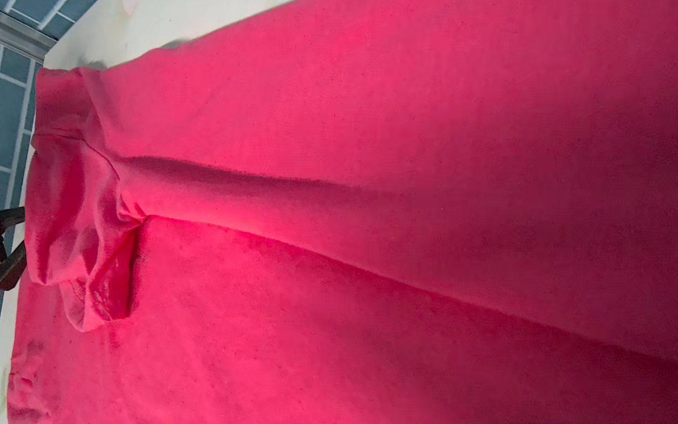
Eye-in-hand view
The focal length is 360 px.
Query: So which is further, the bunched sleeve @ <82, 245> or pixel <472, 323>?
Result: The bunched sleeve @ <82, 245>, it's more distant.
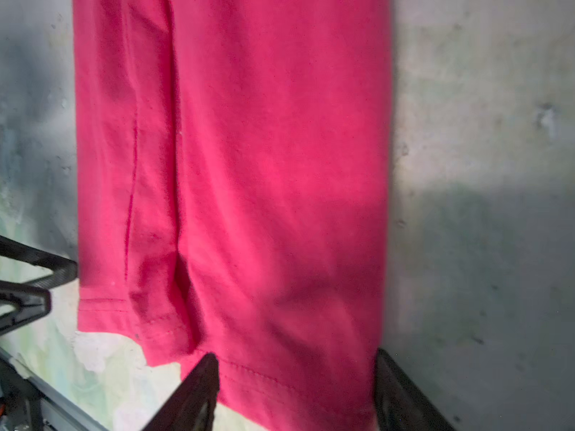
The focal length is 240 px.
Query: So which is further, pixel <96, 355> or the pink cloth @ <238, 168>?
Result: Pixel <96, 355>, it's more distant.
